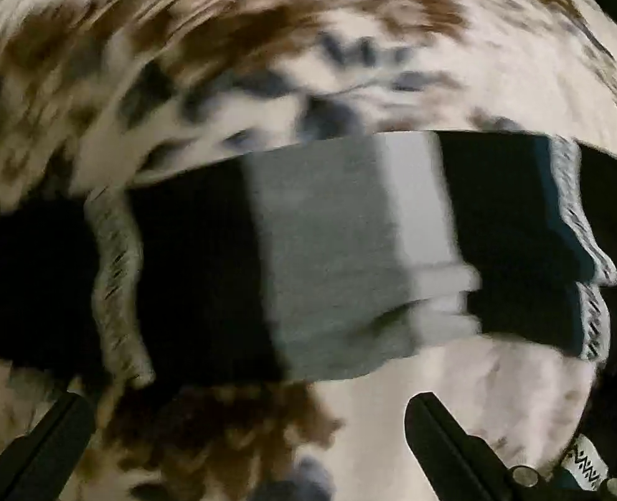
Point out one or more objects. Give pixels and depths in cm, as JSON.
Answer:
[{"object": "floral bedspread", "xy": [244, 17], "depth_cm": 20.4}]

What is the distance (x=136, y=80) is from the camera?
0.626 feet

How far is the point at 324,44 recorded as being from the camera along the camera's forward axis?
21.0 centimetres

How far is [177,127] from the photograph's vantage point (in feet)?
0.611

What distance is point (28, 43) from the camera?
0.194 m

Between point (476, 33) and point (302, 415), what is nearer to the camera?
point (302, 415)

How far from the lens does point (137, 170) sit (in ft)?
0.589

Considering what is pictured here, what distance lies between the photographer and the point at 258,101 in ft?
0.636

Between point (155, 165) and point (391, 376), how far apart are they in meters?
0.160

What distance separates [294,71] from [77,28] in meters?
0.158

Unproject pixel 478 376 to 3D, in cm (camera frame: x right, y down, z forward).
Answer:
(9.0, 6.2, 17.6)

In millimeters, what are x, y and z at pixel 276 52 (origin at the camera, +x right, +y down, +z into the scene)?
(-15, -115, 201)

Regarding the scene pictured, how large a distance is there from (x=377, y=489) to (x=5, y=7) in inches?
17.89

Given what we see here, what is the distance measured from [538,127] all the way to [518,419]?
0.183 meters

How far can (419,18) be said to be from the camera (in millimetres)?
235

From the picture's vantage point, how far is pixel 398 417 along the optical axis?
0.177 meters

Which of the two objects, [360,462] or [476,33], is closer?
[360,462]
